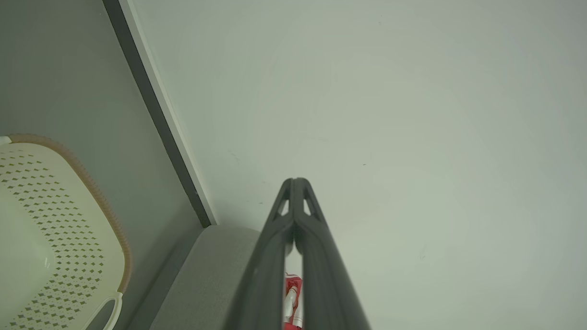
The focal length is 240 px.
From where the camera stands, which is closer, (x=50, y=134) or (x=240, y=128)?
(x=50, y=134)

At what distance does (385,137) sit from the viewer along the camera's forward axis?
2.128 feet

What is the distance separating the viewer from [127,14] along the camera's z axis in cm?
52.2

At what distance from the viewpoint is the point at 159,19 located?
53.4 cm

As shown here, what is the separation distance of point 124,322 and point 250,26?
767mm

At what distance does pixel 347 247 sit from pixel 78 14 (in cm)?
100.4

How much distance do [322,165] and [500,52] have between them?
50.4cm

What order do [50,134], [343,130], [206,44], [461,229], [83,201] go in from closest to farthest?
[83,201], [50,134], [206,44], [343,130], [461,229]

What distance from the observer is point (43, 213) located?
0.357 meters

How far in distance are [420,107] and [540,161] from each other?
411mm

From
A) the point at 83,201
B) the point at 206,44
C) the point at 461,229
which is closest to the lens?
the point at 83,201

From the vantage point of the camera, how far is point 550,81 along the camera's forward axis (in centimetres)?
53.9

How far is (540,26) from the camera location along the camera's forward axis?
1.598 ft

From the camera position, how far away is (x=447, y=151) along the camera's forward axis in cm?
65.4

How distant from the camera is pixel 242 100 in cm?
61.9

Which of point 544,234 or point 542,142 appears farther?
point 544,234

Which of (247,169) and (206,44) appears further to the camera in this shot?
(247,169)

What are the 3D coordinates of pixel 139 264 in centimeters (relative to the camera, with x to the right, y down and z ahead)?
(-41.1, 26.7, 59.5)

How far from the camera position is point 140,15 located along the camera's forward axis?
53.1cm

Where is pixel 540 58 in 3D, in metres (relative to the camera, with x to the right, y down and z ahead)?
(0.582, -0.252, 0.518)

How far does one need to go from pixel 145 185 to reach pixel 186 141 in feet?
0.555

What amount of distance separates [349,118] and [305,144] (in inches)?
5.61

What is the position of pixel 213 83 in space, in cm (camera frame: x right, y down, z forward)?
(-20.2, -20.9, 60.0)
